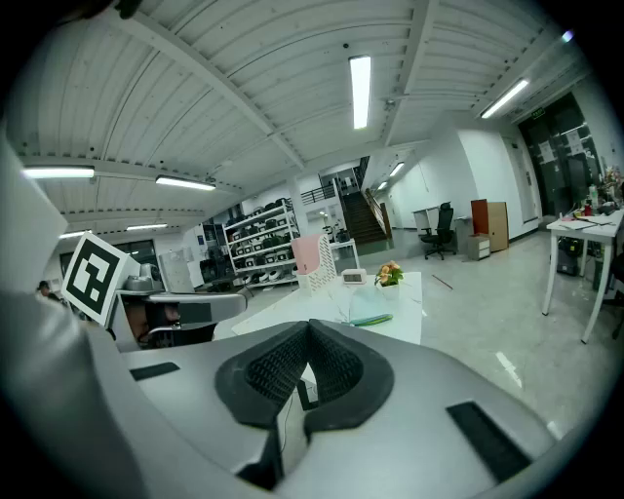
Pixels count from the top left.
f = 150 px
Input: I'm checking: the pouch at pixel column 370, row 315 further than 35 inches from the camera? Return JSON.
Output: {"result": false}
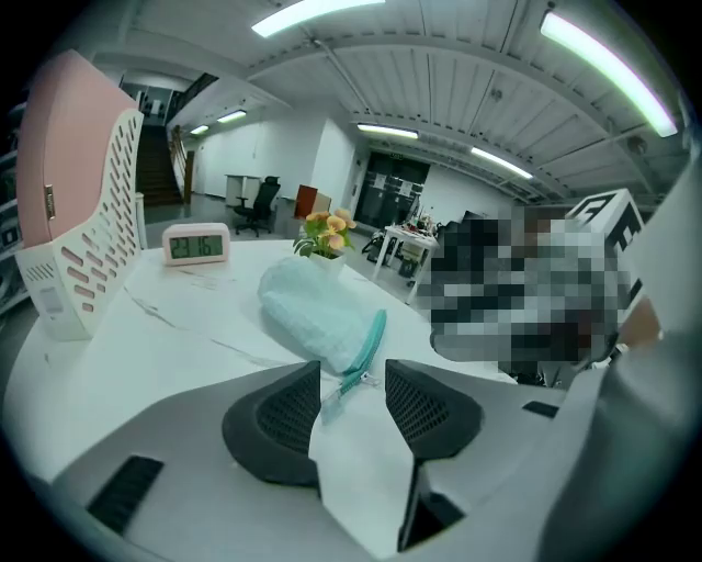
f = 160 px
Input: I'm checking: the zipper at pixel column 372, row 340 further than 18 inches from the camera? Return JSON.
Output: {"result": false}
